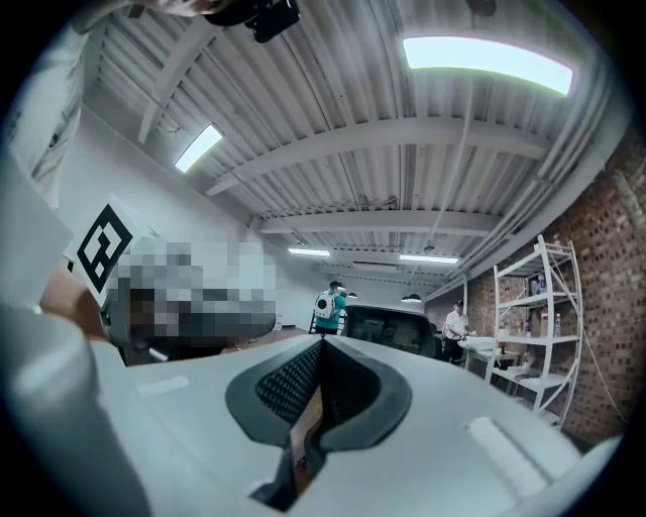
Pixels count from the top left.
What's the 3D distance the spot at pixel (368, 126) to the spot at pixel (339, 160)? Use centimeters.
69.9 centimeters.
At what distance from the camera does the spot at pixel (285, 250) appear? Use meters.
5.061 meters.
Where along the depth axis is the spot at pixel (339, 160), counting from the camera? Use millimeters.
1913 millimeters.
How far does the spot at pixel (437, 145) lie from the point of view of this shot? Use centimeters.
129.3 centimeters.
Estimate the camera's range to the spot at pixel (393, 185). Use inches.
82.8 inches.
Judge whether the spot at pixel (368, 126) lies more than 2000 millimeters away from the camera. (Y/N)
N.
